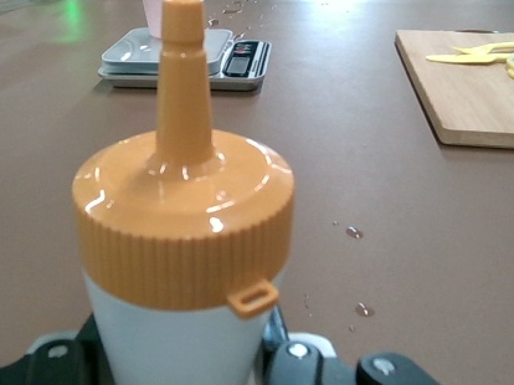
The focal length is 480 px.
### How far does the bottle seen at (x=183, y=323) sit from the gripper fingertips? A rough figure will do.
I estimate 7 cm.

